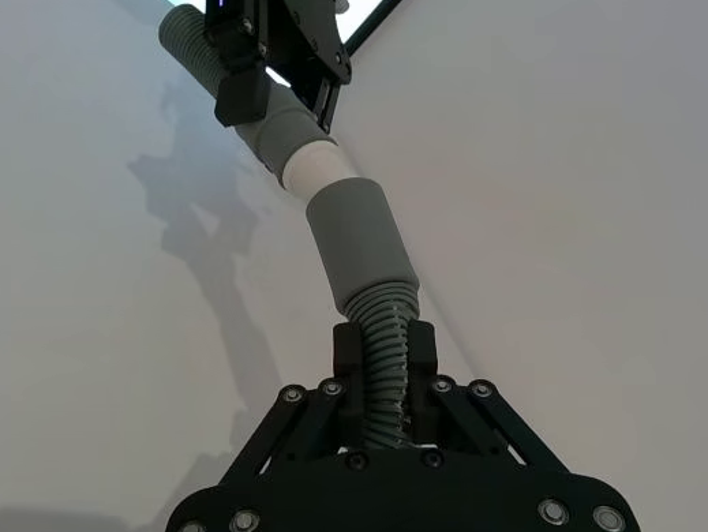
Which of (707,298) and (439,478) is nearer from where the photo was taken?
(439,478)

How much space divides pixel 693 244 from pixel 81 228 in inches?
20.07

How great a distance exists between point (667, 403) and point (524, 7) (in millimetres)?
542

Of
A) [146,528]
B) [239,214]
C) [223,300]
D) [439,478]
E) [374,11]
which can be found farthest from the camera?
[374,11]

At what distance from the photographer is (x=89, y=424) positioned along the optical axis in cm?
22.5

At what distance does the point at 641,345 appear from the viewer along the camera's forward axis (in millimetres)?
498

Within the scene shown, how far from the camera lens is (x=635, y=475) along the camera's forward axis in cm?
46.7

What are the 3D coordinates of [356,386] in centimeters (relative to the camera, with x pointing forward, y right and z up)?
(15.9, 0.1, -3.6)

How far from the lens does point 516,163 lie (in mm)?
657

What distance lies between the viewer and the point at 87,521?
0.650 ft

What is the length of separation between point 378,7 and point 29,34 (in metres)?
0.68

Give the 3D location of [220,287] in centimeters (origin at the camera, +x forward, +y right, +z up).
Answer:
(34.5, -8.5, -1.4)

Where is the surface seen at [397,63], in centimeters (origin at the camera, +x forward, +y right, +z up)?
(86.8, 7.1, 32.7)

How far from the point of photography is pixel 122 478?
0.715ft

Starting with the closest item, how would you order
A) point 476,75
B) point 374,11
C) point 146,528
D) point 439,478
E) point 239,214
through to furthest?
point 439,478 < point 146,528 < point 239,214 < point 476,75 < point 374,11

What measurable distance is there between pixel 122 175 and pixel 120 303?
11.6cm

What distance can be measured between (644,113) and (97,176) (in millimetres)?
534

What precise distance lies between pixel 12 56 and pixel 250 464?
0.37 meters

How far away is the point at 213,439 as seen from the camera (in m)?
0.26

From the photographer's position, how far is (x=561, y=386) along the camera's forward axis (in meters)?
0.54

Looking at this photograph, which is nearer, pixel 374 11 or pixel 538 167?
pixel 538 167

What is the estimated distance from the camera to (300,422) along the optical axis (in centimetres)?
14.6
